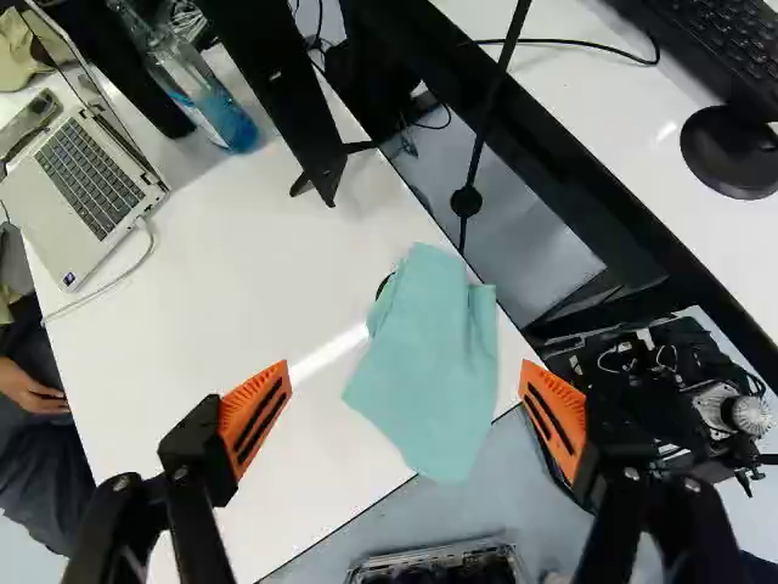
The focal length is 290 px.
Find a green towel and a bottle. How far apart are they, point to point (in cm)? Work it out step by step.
Green towel: at (422, 383), depth ≈ 35.9 cm
Bottle: at (176, 66), depth ≈ 35.0 cm
Difference in the image plane ≈ 49.8 cm
Depth difference = 35.9 - 35.0 = 0.9 cm
Distance = √(difference in the image plane² + depth difference²) = √(49.8² + 0.9²) = 49.8 cm
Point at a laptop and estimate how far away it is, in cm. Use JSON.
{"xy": [79, 191], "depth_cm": 47.2}
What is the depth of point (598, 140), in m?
0.245
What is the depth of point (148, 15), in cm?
31.4
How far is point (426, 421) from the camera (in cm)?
35.3
